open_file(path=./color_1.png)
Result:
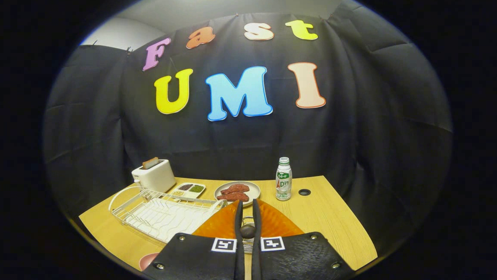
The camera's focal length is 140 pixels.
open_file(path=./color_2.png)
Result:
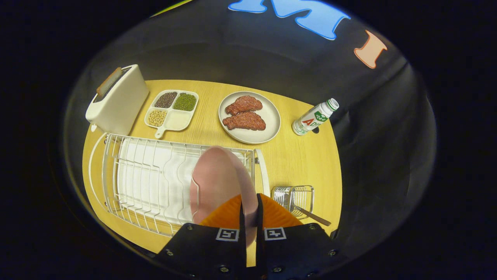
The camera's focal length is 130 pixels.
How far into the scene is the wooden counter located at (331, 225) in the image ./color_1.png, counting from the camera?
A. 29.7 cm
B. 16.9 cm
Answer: A
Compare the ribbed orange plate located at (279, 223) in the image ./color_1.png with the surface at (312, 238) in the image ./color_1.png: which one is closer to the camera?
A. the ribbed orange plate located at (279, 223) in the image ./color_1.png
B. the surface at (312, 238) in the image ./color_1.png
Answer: B
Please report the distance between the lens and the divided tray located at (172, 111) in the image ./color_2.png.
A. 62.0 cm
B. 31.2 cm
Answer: B
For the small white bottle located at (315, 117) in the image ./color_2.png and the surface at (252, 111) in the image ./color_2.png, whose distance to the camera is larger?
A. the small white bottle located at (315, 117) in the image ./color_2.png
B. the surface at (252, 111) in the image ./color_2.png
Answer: B
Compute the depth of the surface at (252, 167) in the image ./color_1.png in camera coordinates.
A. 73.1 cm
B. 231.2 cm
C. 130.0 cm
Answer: A
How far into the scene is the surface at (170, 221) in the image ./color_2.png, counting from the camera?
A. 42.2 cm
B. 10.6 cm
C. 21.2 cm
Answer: C
